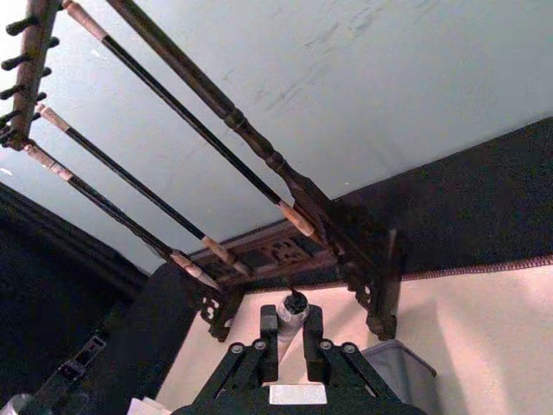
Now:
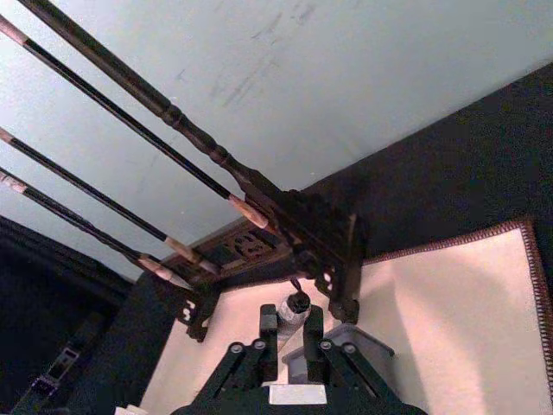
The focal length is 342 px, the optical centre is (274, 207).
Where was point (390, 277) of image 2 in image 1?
[431, 295]
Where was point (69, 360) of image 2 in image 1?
[96, 347]
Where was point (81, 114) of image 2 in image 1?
[123, 107]
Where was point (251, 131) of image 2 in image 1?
[290, 137]
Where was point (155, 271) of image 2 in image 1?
[186, 268]
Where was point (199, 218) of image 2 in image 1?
[224, 218]
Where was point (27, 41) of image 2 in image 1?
[106, 37]
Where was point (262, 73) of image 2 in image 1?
[310, 81]
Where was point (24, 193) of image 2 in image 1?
[69, 181]
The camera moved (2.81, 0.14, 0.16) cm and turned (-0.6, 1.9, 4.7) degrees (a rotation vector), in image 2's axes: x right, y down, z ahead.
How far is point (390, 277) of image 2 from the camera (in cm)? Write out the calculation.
Match in image 1: (431, 295)
Lens distortion: small
With the camera's turn undone = (431, 295) rotated by (0.6, -1.9, -4.7) degrees = (423, 277)
Shift in x = 423 − 390 = 33 px
Pixels from centre = 423 − 274 = 149 px
Depth = (focal length × move right − pixels from centre × move ahead) / shift = (342 × 2.81 − 149 × 0.16) / 33 = (961.02 − 23.84) / 33 = 937.18 / 33 = 28.4 cm
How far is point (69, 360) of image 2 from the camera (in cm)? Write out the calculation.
Match in image 1: (96, 347)
Lens distortion: small
With the camera's turn undone = (96, 347) rotated by (0.6, -1.9, -4.7) degrees = (94, 360)
Shift in x = 94 − 69 = 25 px
Pixels from centre = 94 − 274 = -180 px
Depth = (focal length × move right − pixels from centre × move ahead) / shift = (342 × 2.81 − (-180) × 0.16) / 25 = (961.02 − (-28.8)) / 25 = 989.82 / 25 = 39.6 cm
